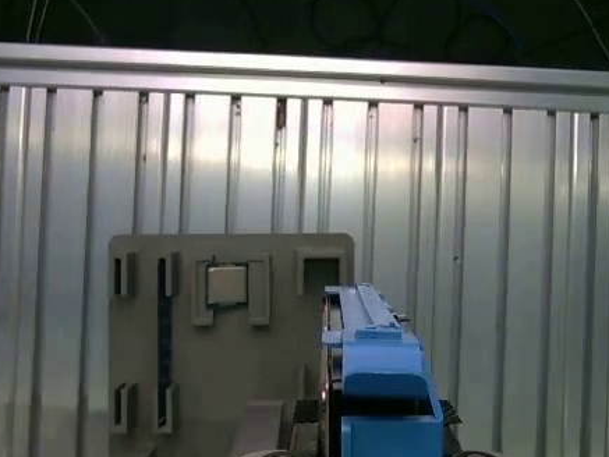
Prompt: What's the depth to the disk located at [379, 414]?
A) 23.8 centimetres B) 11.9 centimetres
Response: B)

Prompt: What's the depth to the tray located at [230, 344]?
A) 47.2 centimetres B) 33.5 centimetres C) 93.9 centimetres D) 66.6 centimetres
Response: A)

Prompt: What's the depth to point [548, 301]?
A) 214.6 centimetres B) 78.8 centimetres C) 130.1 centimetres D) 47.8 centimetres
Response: D)

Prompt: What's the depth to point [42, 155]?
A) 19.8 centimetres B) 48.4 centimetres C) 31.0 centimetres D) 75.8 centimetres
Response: B)

